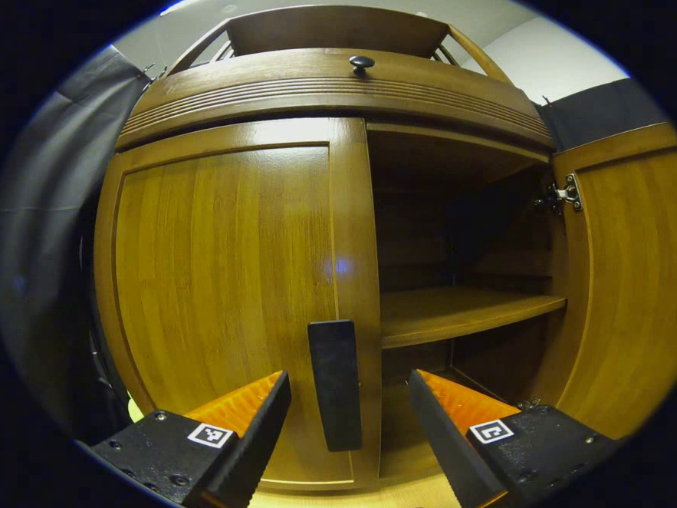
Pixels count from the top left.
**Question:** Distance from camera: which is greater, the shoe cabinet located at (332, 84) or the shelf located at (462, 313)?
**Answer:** the shelf

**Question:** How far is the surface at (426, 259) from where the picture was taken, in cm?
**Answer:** 54.0 cm

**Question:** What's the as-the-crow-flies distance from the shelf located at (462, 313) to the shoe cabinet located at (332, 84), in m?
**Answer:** 0.306 m

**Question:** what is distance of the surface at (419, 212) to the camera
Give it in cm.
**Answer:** 53.0 cm

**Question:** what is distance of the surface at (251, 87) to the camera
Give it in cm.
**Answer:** 17.4 cm

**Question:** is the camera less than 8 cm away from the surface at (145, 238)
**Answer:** no

